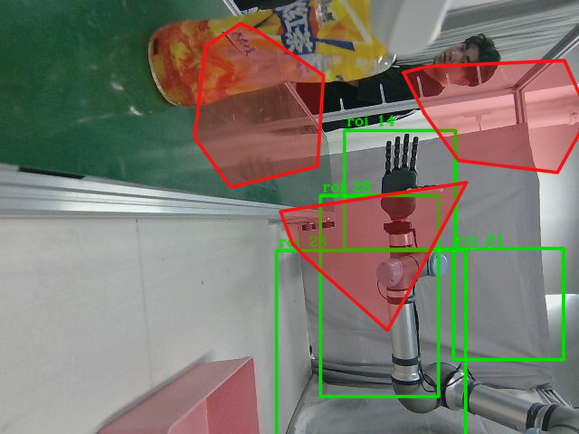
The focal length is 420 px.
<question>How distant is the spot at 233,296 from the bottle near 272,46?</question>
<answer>30.6 inches</answer>
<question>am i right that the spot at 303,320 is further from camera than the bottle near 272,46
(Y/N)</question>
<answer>Y</answer>
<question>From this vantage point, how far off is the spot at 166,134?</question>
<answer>13.3 inches</answer>
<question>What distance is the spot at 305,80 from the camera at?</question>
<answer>12.8 inches</answer>
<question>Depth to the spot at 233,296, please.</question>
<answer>39.5 inches</answer>
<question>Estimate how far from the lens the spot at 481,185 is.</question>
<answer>63.7 inches</answer>
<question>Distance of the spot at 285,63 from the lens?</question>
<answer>12.2 inches</answer>
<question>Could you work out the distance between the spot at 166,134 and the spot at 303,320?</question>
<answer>59.2 inches</answer>
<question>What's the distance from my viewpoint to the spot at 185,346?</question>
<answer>29.6 inches</answer>
